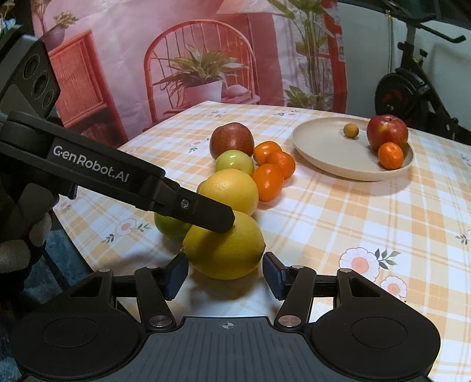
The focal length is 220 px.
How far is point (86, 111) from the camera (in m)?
0.595
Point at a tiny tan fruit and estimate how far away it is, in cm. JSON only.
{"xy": [350, 129], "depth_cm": 31.3}
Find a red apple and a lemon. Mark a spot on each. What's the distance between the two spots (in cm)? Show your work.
Red apple: at (232, 135), depth: about 28.1 cm
Lemon: at (232, 187), depth: about 19.6 cm
Gap across the image: about 7.6 cm
Depth gap = 28.1 - 19.6 = 8.5 cm
Distance = sqrt(gap across the image^2 + depth gap^2) = sqrt(7.6^2 + 8.5^2) = 11.4 cm
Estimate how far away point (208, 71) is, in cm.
67.8
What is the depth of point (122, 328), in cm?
5.0
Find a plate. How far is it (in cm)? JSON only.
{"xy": [319, 140], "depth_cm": 33.0}
